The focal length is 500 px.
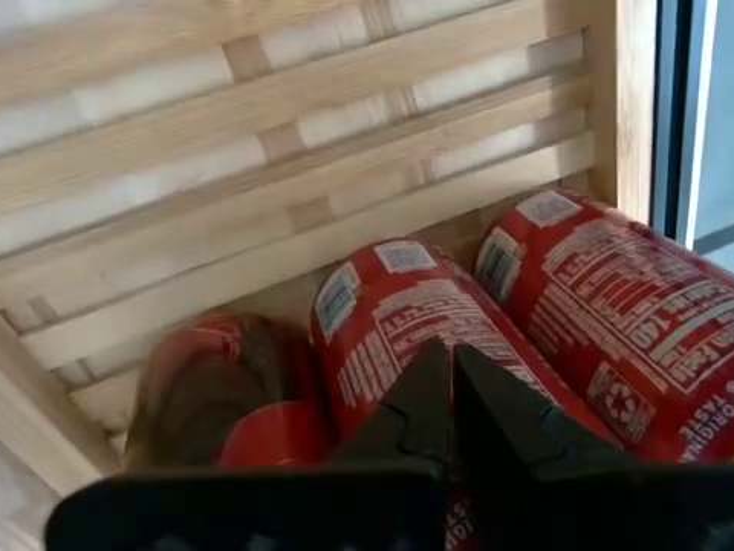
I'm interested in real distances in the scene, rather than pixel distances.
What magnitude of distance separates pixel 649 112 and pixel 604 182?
0.101ft

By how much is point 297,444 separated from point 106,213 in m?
0.097

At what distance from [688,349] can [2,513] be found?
257 mm

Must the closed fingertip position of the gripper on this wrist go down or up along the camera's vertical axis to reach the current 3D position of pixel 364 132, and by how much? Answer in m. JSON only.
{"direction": "up", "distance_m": 0.067}

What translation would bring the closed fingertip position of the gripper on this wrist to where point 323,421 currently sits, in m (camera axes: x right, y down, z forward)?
(-0.033, 0.022, 0.032)

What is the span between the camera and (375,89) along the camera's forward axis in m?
0.165

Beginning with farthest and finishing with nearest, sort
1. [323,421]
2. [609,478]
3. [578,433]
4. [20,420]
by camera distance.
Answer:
[20,420] > [323,421] > [578,433] > [609,478]

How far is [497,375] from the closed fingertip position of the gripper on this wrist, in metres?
0.024

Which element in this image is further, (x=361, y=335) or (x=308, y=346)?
(x=308, y=346)

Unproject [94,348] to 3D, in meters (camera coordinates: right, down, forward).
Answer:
(-0.096, 0.026, 0.185)

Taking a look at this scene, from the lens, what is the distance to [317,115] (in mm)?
165

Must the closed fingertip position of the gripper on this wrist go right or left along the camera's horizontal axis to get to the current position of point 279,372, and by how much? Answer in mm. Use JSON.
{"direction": "left", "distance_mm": 47}

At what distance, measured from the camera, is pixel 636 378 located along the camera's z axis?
0.115 metres

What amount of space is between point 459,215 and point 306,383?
0.295 feet

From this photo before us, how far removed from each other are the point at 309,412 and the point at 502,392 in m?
0.075

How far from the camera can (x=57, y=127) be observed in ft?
0.490

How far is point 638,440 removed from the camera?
11.2cm

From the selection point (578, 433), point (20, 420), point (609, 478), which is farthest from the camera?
point (20, 420)

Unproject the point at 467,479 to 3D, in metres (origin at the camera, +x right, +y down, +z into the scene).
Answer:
(0.018, 0.037, 0.089)

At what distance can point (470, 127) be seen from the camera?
0.586 ft

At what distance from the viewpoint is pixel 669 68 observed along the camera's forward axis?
0.569 ft

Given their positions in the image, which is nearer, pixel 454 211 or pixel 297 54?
pixel 297 54

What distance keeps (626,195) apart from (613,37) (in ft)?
0.202

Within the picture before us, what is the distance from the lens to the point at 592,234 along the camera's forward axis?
15.4cm

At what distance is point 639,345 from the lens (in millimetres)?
119

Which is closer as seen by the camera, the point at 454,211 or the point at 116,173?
the point at 116,173

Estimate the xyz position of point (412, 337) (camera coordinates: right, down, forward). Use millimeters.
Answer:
(13, 17, 134)
